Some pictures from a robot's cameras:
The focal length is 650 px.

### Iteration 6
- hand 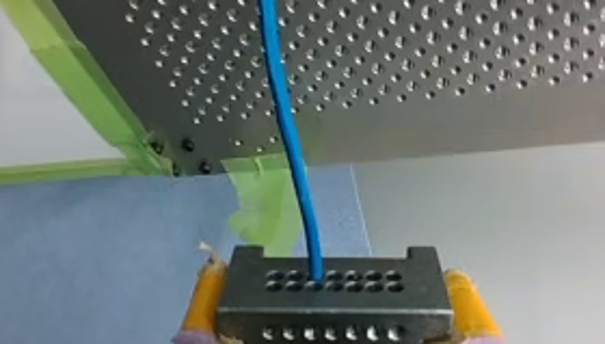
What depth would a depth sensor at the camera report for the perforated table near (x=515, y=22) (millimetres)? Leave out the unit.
388
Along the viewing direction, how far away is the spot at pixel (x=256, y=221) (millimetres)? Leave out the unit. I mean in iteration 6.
552
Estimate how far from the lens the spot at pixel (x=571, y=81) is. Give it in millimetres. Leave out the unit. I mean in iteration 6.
417

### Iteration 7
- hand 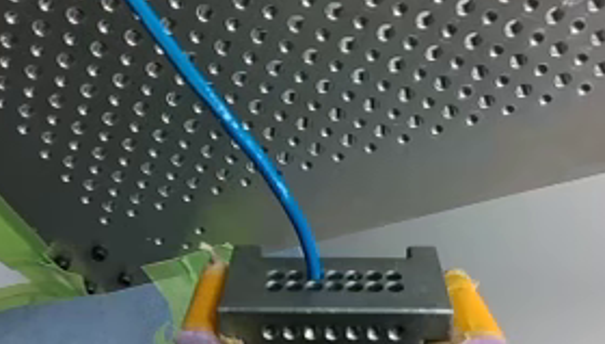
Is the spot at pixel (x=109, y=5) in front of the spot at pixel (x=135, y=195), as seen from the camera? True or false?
True.

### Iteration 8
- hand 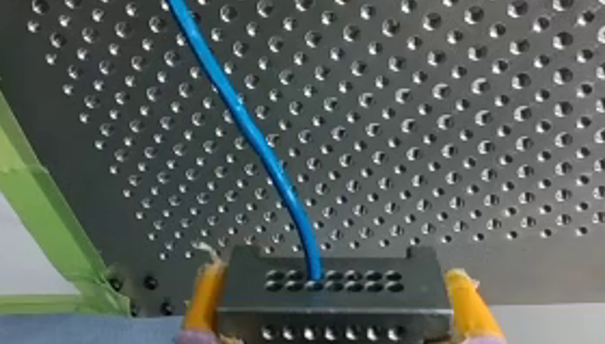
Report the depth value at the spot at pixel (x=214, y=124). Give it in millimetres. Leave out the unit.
381

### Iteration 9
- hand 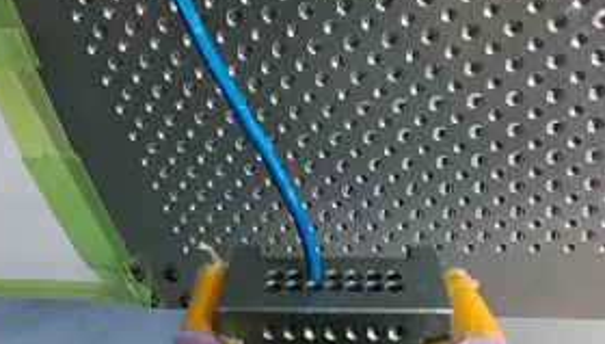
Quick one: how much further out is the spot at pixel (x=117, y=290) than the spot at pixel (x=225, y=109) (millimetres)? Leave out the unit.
145

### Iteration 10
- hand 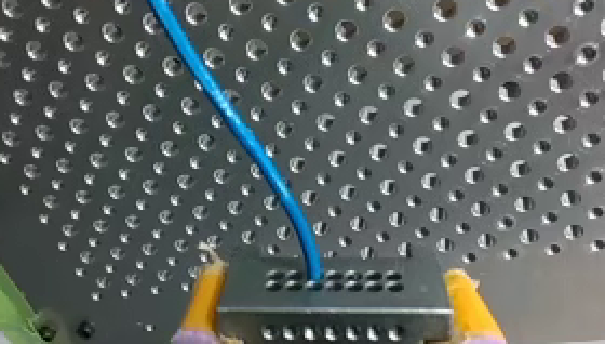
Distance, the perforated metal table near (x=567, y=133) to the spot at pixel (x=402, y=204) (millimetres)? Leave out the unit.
81
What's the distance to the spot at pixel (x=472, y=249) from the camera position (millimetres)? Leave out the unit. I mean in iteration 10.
321
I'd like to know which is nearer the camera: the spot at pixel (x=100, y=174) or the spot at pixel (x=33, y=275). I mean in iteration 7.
spot at pixel (x=100, y=174)
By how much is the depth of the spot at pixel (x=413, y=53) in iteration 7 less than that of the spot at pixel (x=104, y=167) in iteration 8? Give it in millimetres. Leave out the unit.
86
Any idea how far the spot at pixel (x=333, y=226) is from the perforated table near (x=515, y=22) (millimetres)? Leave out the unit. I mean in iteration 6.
370
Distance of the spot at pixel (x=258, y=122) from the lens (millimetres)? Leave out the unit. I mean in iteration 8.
376
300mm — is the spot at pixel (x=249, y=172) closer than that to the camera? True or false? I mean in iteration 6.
False.
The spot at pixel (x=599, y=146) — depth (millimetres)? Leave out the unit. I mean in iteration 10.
276
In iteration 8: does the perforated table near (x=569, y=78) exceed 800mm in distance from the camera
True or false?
False.
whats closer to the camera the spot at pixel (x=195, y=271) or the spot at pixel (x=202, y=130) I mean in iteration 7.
spot at pixel (x=202, y=130)
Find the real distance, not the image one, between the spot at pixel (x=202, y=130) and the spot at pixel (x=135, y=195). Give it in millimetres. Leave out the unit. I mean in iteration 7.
75
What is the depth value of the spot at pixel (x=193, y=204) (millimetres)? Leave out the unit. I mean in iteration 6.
718
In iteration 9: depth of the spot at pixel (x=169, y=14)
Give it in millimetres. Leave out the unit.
353
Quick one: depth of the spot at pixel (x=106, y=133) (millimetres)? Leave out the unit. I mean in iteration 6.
540
